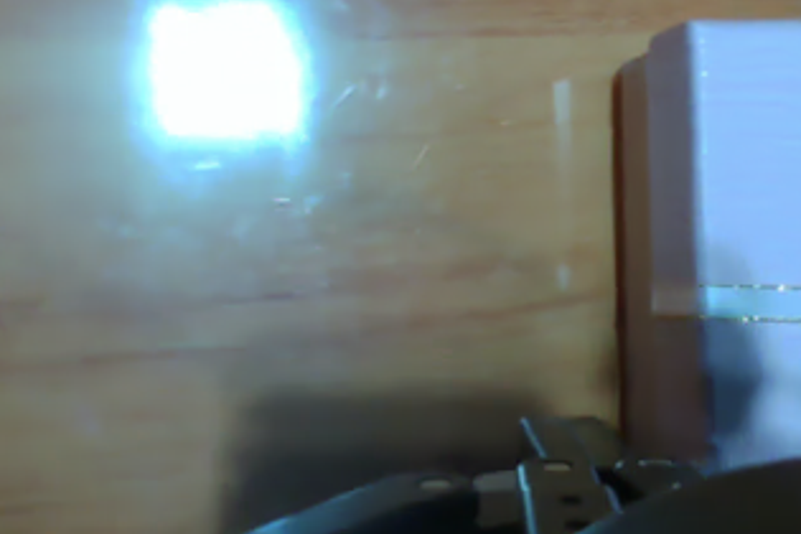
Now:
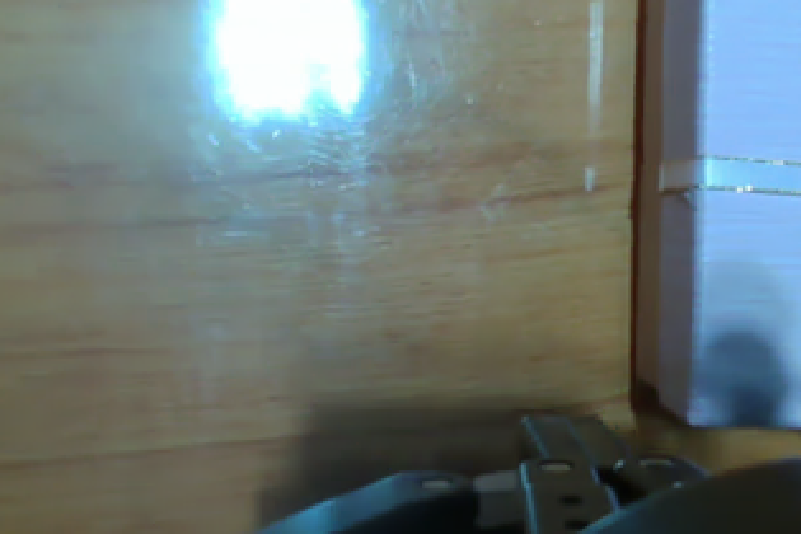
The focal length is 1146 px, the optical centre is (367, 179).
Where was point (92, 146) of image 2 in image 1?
[18, 277]
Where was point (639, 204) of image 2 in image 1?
[625, 316]
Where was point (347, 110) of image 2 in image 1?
[300, 225]
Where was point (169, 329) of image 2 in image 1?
[111, 478]
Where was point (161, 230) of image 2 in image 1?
[99, 367]
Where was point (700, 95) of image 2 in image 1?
[694, 216]
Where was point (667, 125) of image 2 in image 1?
[655, 242]
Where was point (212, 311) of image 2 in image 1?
[159, 455]
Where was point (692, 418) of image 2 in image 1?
out of view
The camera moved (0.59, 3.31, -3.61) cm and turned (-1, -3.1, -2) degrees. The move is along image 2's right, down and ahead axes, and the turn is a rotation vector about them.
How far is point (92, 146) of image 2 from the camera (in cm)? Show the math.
In image 1: (18, 277)
Lens distortion: small
With the camera's turn undone = (18, 277) rotated by (1, 3.1, 2) degrees = (82, 245)
Parallax in y = 245 - 146 = 99 px
Pixels from centre = 245 - 179 = 66 px
Depth = (focal length * move down - pixels from centre * move ahead) / parallax = (1146 * 3.31 - 66 * (-3.61)) / 99 = (3793.26 - (-238.26)) / 99 = 4031.52 / 99 = 40.7 cm
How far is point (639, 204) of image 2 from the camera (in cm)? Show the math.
In image 1: (625, 316)
Lens distortion: small
With the camera's turn undone = (625, 316) rotated by (1, 3.1, 2) degrees = (686, 308)
Parallax in y = 308 - 204 = 104 px
Pixels from centre = 308 - 179 = 129 px
Depth = (focal length * move down - pixels from centre * move ahead) / parallax = (1146 * 3.31 - 129 * (-3.61)) / 104 = (3793.26 - (-465.69)) / 104 = 4258.95 / 104 = 41.0 cm
